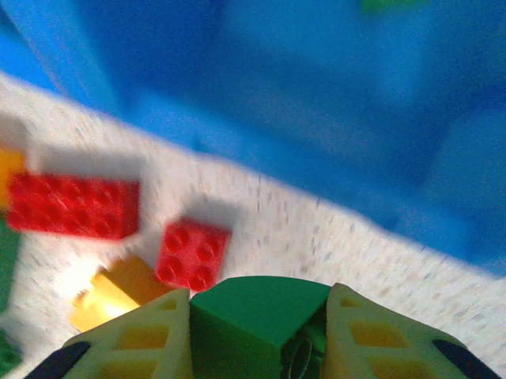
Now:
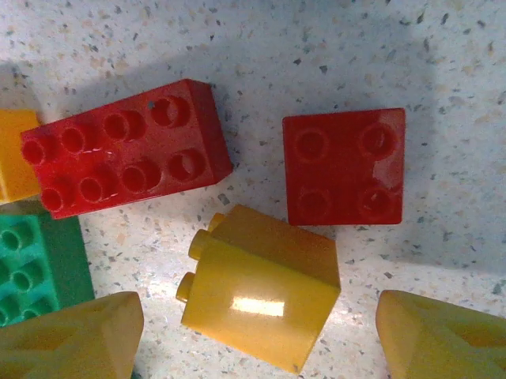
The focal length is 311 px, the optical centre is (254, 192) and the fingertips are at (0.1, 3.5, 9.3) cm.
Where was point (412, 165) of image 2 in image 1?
[228, 265]
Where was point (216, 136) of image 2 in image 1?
[131, 212]
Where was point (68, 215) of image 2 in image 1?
[18, 228]
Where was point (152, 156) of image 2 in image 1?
[88, 214]
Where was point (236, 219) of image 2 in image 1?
[128, 267]
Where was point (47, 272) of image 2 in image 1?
out of view
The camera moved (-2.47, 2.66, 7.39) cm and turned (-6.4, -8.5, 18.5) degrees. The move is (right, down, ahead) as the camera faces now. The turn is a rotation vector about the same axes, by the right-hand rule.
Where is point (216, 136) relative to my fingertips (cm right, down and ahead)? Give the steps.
Match in image 1: (131, 212)
Lens distortion: small
With the camera's turn undone = (131, 212) rotated by (6.4, 8.5, -18.5) degrees = (188, 207)
Shift in y = 207 - 136 = 71 px
Pixels from centre = 207 - 192 = 15 px
Depth = (focal length · move down - pixels from centre · move ahead) / shift = (311 · 2.66 - 15 · 7.39) / 71 = (827.26 - 110.85) / 71 = 716.41 / 71 = 10.1 cm
Right of the camera = (x - centre x) · depth / focal length = (216 - 254) · 10.1 / 311 = -1.2 cm
Down from the camera = (y - centre y) · depth / focal length = (136 - 192) · 10.1 / 311 = -1.8 cm
Offset = (right, down, depth) - fingertips = (-1.2, -1.8, 10.1) - (0.1, 3.5, 9.3) = (-1.3, -5.3, 0.8) cm
Would closing now pinch that exact spot? no
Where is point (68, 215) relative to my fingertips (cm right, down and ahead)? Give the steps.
Match in image 1: (18, 228)
Lens distortion: small
With the camera's turn undone = (18, 228) rotated by (6.4, 8.5, -18.5) degrees = (102, 250)
Shift in y = 250 - 215 = 35 px
Pixels from centre = 250 - 192 = 58 px
Depth = (focal length · move down - pixels from centre · move ahead) / shift = (311 · 2.66 - 58 · 7.39) / 35 = (827.26 - 428.62) / 35 = 398.64 / 35 = 11.4 cm
Right of the camera = (x - centre x) · depth / focal length = (68 - 254) · 11.4 / 311 = -6.8 cm
Down from the camera = (y - centre y) · depth / focal length = (215 - 192) · 11.4 / 311 = 0.8 cm
Offset = (right, down, depth) - fingertips = (-6.8, 0.8, 11.4) - (0.1, 3.5, 9.3) = (-6.9, -2.7, 2.1) cm
Would closing now pinch that exact spot? no
